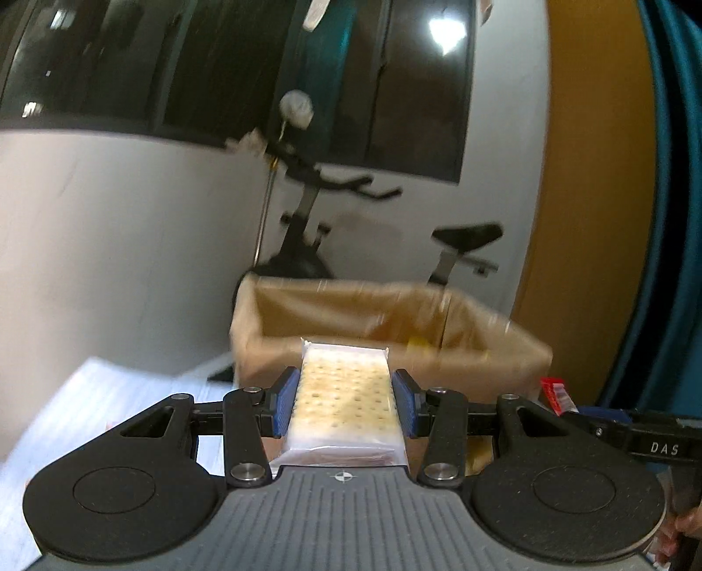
What's the depth to pixel (198, 57)?
The camera sees pixel (198, 57) at a depth of 0.99 m.

How far back from the lens is pixel (275, 121)?
From the viewpoint of this photo, pixel (275, 121) is 1.47 m away.

How far does pixel (474, 425) lie from the point of view of this shot?
From the viewpoint of this photo, pixel (474, 425) is 0.09 m away.

Pixel (152, 436) — depth?
From where the picture was taken, pixel (152, 436) is about 0.07 m away.

How far from the camera would you say pixel (454, 51) is?
The z-distance from the camera to pixel (454, 51) is 1.19 m.

